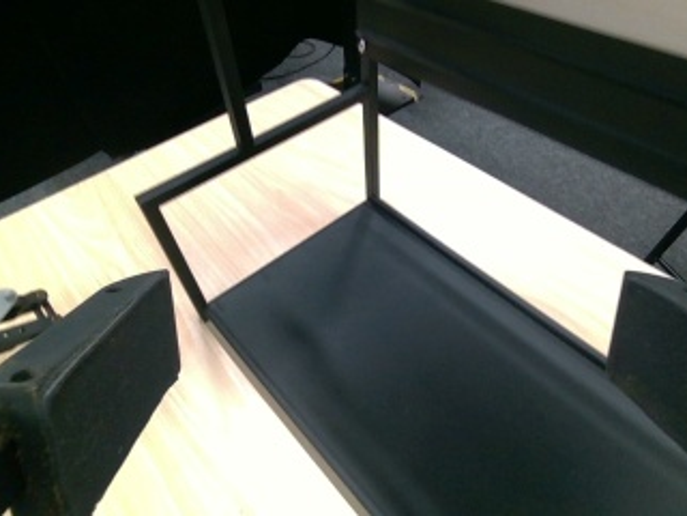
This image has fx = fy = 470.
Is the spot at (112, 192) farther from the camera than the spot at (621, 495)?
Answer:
Yes.
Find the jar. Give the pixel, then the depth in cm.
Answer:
I can't find the jar in this picture.
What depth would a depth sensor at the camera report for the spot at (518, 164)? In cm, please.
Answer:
163.6 cm.
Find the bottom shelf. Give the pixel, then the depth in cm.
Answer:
(454, 377), 33.5 cm
